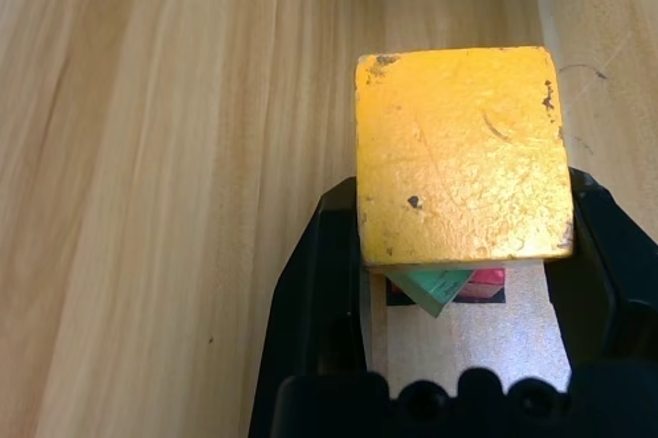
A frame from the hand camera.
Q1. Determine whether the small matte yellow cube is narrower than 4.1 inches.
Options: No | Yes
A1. Yes

